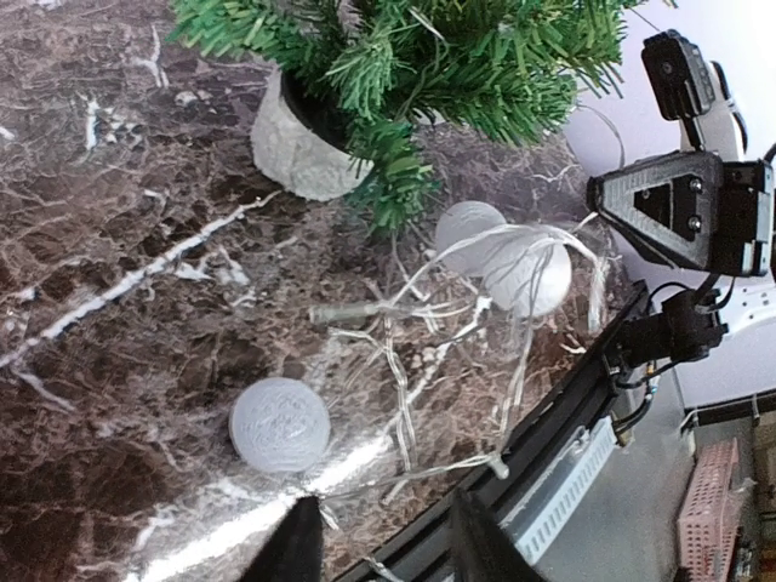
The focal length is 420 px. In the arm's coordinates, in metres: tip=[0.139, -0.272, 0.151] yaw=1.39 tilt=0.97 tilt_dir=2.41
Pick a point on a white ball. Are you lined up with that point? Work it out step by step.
White ball: at (279, 418)
Going straight down, the gripper lands at: (227, 471)
Gap right in the image ≈ 0.022 m
Gap up in the image ≈ 0.030 m
Image right, in the arm's axes = (cos(yaw), sin(yaw)) = (cos(1.39), sin(1.39)) = (0.180, 0.984)
Image up, in the arm's axes = (-sin(yaw), cos(yaw)) = (-0.984, 0.180)
Move = gap right × image right + gap up × image up = 0.022 × (0.180, 0.984) + 0.030 × (-0.984, 0.180) = (-0.026, 0.027) m
Target = tip + move = (0.139, -0.272) + (-0.026, 0.027) = (0.113, -0.245) m
Distance to move = √((-0.026)² + 0.027²) = 0.037 m
Lined up (within 0.02 m)? 0.037 ≥ 0.02, so no
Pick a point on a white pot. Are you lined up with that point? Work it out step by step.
White pot: at (292, 157)
Going straight down, the gripper lands at: (227, 471)
Gap right in the image ≈ 0.008 m
Gap up in the image ≈ 0.177 m
Image right, in the arm's axes = (cos(yaw), sin(yaw)) = (cos(1.39), sin(1.39)) = (0.180, 0.984)
Image up, in the arm's axes = (-sin(yaw), cos(yaw)) = (-0.984, 0.180)
Move = gap right × image right + gap up × image up = 0.008 × (0.180, 0.984) + 0.177 × (-0.984, 0.180) = (-0.173, 0.040) m
Target = tip + move = (0.139, -0.272) + (-0.173, 0.040) = (-0.034, -0.232) m
Distance to move = √((-0.173)² + 0.040²) = 0.178 m
Lined up (within 0.02 m)? 0.178 ≥ 0.02, so no
